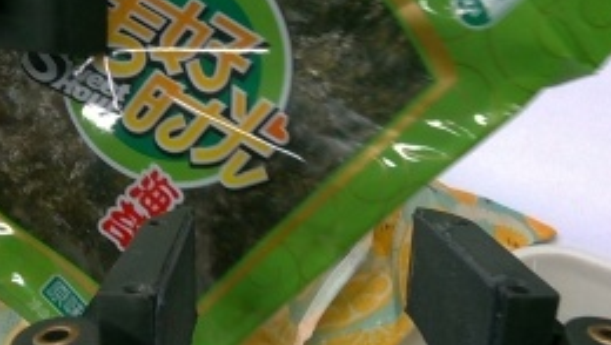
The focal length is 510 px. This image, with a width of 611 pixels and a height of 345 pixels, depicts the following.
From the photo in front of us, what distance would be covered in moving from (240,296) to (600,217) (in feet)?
0.697

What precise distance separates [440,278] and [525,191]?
0.232 m

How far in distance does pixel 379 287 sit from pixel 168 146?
14.3 cm

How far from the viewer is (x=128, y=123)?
123 millimetres

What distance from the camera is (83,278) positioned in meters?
0.136

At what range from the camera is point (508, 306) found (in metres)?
0.068

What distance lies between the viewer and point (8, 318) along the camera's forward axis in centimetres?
30.5

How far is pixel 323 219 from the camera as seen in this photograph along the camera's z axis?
0.133m

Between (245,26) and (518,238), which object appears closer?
(245,26)

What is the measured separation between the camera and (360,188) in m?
0.131

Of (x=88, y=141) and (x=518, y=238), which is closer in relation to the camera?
(x=88, y=141)

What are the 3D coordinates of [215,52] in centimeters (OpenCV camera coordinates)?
(-2.2, -2.8, 12.2)

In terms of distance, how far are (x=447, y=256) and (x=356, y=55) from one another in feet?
0.205

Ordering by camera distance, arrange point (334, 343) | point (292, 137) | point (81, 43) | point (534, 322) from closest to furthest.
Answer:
point (534, 322)
point (81, 43)
point (292, 137)
point (334, 343)

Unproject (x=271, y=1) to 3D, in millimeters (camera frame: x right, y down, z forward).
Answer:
(-8, -40, 123)

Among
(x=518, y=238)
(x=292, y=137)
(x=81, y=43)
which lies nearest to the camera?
(x=81, y=43)

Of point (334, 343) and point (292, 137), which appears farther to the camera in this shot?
point (334, 343)

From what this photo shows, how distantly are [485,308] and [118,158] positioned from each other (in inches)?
3.65

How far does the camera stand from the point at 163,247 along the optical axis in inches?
3.14

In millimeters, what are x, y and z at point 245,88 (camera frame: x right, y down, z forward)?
(-15, -20, 124)

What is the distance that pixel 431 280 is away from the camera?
0.285 ft

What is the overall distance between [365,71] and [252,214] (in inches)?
1.78

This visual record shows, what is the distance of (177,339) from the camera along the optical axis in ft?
0.253
